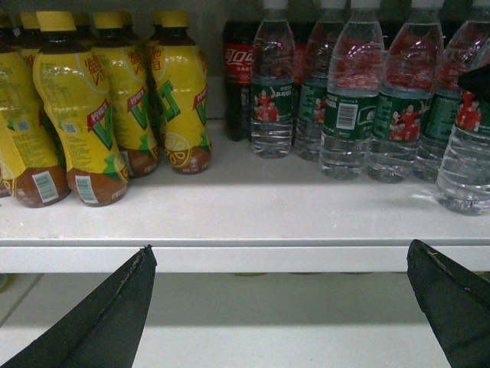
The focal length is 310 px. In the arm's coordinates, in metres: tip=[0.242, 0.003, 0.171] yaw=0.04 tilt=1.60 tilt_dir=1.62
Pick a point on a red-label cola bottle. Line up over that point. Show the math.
Red-label cola bottle: pixel (239, 77)
Where the gripper would land: below the picture
Gap right in the picture ≈ -0.027 m
Gap up in the picture ≈ 0.431 m
Picture right, in the arm's axes = (cos(yaw), sin(yaw)) = (cos(0.04), sin(0.04)) = (0.999, 0.040)
Picture up, in the arm's axes = (-sin(yaw), cos(yaw)) = (-0.040, 0.999)
Move = gap right * picture right + gap up * picture up = -0.027 * (0.999, 0.040) + 0.431 * (-0.040, 0.999) = (-0.044, 0.429) m
Target = tip + move = (0.242, 0.003) + (-0.044, 0.429) = (0.198, 0.432) m
Length of the move = sqrt((-0.044)^2 + 0.429^2) = 0.431 m
Lined up before the move (within 0.02 m)? 0.431 >= 0.02, so no
